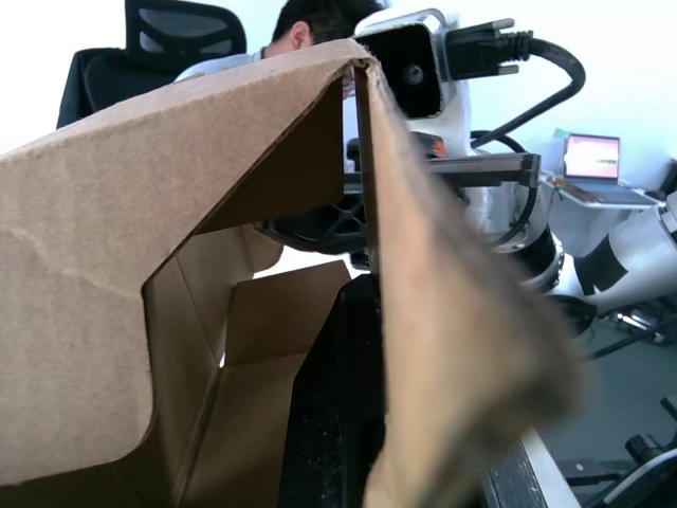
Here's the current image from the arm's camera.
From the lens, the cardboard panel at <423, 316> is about sixty millimetres away.
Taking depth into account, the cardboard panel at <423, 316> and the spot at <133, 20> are one thousand eighty-seven millimetres apart.
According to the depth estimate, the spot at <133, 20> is eight hundred ninety-eight millimetres from the camera.
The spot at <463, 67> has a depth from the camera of one hundred fifty-nine millimetres.
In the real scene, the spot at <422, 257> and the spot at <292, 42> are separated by nine hundred sixty-five millimetres, point to point.
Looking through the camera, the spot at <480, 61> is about one hundred fifty-nine millimetres away.
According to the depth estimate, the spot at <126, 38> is nine hundred two millimetres from the camera.
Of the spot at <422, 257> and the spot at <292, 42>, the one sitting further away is the spot at <292, 42>.
